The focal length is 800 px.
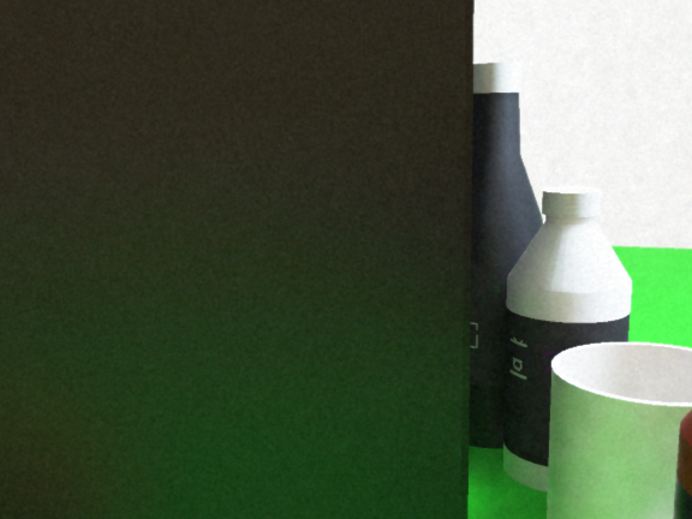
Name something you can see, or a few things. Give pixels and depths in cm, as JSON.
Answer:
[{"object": "bottle", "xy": [556, 317], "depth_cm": 41.7}]

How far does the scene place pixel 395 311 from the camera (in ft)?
1.00

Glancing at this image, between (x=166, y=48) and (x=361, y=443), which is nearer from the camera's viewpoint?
(x=166, y=48)

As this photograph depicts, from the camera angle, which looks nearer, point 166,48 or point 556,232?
point 166,48

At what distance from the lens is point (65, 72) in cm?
27.6

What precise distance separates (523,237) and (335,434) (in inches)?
8.22

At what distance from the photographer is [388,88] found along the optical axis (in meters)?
0.29

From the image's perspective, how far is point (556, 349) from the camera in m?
0.42

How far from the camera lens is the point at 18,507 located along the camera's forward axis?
304mm

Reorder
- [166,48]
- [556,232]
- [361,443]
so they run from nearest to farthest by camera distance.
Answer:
[166,48] → [361,443] → [556,232]

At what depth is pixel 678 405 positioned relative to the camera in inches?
13.04

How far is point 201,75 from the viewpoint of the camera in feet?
0.92

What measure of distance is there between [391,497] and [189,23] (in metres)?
0.20

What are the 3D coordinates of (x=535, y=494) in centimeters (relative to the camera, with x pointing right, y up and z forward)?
(10.2, -12.7, 43.4)

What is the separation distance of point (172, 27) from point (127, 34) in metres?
0.02

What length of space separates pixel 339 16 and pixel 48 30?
0.10m

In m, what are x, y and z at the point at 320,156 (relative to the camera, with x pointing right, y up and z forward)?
(-0.009, 0.037, 0.290)

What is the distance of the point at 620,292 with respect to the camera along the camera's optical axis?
419mm
